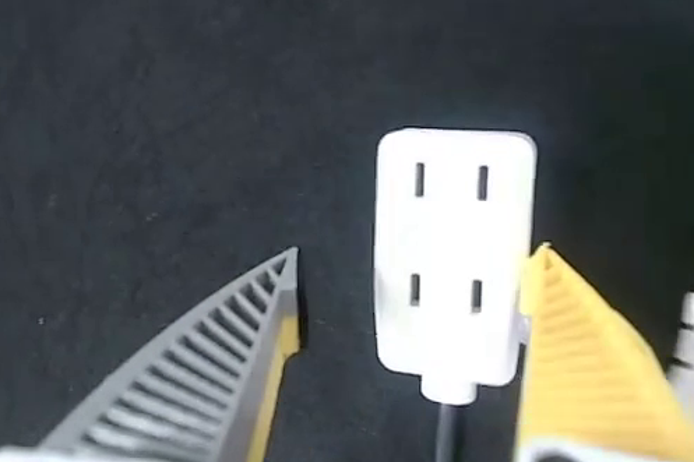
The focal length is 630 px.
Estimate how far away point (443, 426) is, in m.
0.14
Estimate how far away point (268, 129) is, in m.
0.15
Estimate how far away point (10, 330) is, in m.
0.18
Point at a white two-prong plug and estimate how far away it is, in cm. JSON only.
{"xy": [454, 196], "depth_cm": 11.7}
